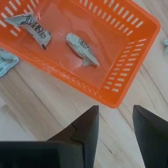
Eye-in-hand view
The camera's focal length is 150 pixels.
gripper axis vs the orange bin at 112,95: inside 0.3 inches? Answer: no
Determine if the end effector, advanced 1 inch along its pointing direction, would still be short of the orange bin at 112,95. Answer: yes
